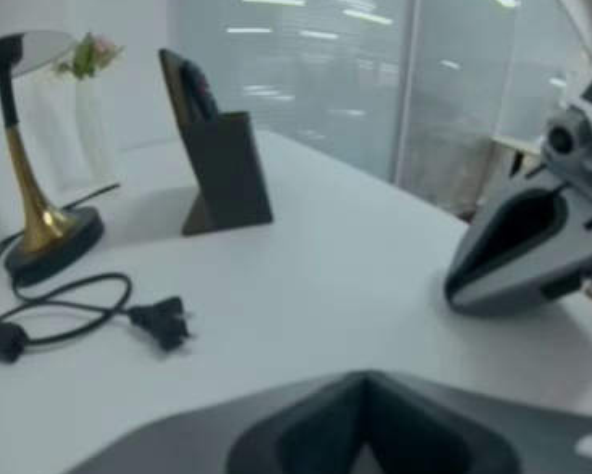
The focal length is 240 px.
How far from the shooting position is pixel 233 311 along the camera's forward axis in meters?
0.156

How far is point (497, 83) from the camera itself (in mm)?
1229

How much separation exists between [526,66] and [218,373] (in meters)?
2.613

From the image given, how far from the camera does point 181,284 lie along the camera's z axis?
184 millimetres

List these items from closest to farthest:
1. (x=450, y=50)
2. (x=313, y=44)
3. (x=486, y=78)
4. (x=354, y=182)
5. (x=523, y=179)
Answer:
1. (x=523, y=179)
2. (x=354, y=182)
3. (x=313, y=44)
4. (x=450, y=50)
5. (x=486, y=78)

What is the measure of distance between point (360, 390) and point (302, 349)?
0.139 ft

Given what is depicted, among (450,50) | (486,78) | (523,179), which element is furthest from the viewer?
(486,78)

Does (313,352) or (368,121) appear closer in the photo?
(313,352)

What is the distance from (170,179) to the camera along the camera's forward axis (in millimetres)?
429

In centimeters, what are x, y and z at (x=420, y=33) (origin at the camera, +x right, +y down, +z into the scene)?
(58.1, -111.3, 96.6)

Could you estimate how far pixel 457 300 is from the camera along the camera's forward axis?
119 mm

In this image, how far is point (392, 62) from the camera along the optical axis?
3.412 feet

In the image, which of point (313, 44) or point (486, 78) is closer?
point (313, 44)

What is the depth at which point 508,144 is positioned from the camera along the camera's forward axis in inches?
51.38

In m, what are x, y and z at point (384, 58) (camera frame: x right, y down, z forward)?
(0.394, -0.916, 1.023)

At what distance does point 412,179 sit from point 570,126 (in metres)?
1.565

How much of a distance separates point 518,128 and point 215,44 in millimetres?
2393

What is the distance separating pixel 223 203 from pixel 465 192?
214.9cm

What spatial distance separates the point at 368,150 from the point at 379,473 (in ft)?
4.559

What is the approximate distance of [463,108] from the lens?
1286 mm

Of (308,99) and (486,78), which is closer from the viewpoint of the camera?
(308,99)

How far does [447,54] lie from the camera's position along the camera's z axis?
3.467ft

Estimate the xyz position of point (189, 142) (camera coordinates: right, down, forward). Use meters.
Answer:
(-0.092, -0.078, 0.201)
